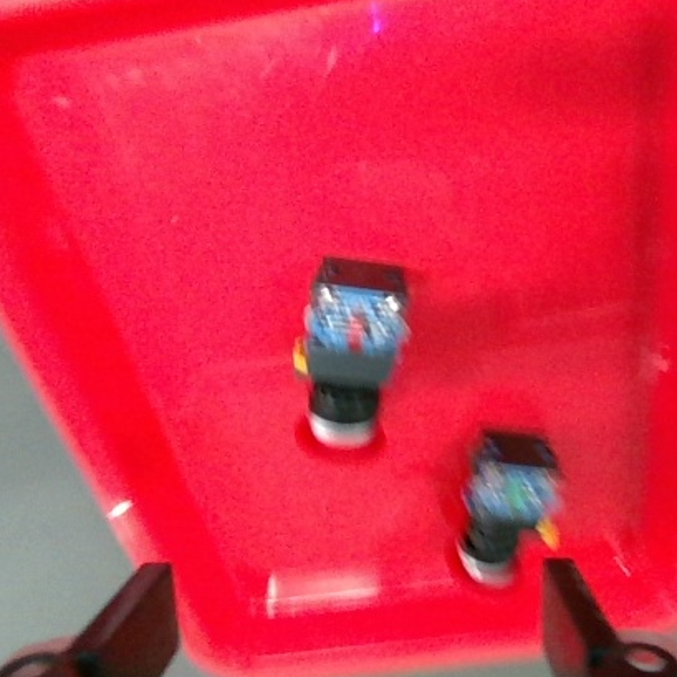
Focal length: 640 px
Q1. Does the red tray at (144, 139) appear on the right-hand side relative to the gripper? (Y/N)
A1. N.

Q2. Distance from the jaw tips to the red tray along the approach axis? Roughly is fine. Say it as you would aloud.
A2. Seven centimetres.

Q3. Relative to the claw's center line in the wrist camera, how far up or down is the red tray? Roughly is fine. Say it as you would aloud.
A3. Up by thirteen centimetres.

